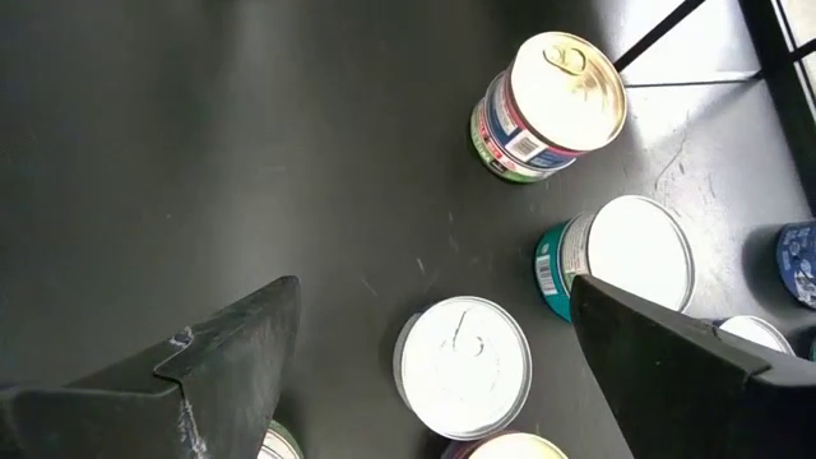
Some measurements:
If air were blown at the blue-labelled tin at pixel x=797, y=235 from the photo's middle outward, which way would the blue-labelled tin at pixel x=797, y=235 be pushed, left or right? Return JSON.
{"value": "right"}
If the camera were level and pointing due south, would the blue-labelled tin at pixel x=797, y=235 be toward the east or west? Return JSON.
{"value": "west"}
